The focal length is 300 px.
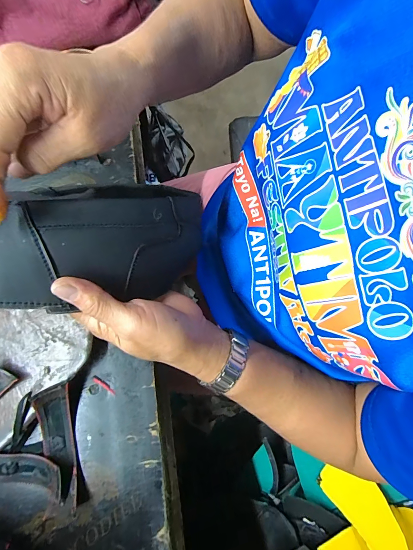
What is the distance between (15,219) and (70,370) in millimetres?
180

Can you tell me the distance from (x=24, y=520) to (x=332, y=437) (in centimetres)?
31.7

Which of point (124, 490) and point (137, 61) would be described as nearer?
point (137, 61)

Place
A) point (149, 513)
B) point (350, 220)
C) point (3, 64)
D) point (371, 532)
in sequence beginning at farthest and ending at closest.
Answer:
point (371, 532)
point (149, 513)
point (350, 220)
point (3, 64)

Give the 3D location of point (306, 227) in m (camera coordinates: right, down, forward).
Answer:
(0.073, -0.035, 0.216)

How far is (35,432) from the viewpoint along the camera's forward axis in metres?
0.316

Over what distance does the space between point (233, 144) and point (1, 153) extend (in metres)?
0.553

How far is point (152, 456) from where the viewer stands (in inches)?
12.20

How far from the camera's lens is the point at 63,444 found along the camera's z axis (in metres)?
0.310

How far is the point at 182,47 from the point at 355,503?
0.606 meters

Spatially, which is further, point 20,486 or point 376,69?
point 20,486

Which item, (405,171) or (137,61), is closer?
(405,171)

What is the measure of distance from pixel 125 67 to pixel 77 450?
35.2 centimetres

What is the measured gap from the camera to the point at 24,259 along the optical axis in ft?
0.638

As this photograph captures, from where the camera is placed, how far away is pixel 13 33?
1.268 ft

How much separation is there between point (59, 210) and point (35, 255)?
34 mm

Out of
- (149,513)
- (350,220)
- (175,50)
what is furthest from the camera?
(149,513)

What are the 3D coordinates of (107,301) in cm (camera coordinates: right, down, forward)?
(-6.9, 1.9, 20.7)

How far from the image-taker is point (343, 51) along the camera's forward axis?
0.584 ft

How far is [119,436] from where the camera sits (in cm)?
31.5

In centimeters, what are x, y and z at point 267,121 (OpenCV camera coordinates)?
(5.0, -12.5, 24.2)

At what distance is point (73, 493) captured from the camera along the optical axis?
294mm

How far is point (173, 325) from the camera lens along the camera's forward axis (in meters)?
0.218
